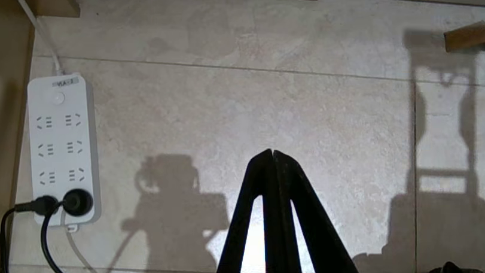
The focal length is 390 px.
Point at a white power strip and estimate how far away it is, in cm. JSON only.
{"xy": [60, 94], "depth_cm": 58.5}
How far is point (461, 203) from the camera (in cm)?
63.8
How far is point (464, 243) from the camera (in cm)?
63.1
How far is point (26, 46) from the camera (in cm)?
60.3
